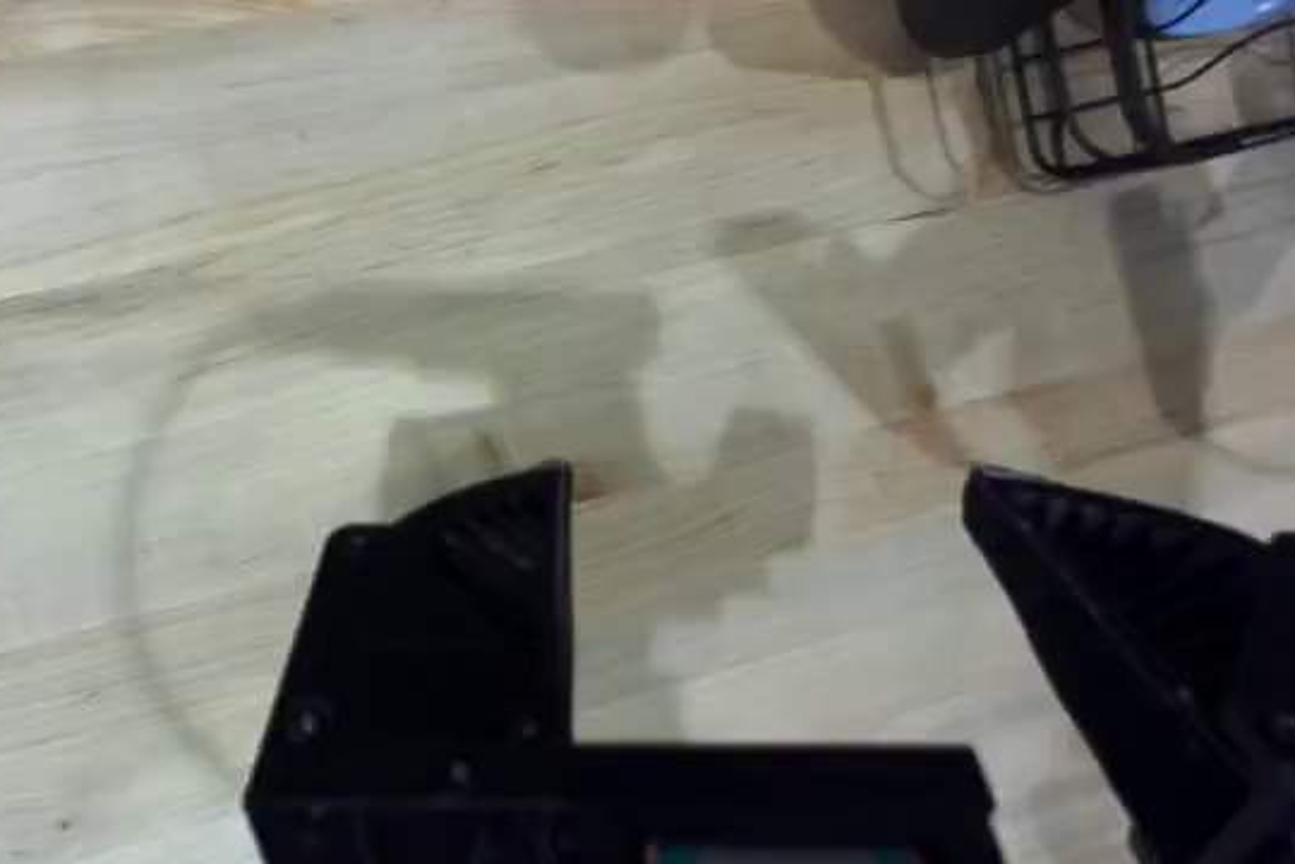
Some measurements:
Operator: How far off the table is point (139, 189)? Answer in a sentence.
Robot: Measured up from the table, point (139, 189) is at 0.0 cm.
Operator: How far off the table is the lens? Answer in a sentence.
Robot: The camera is 38.4 cm above the table.
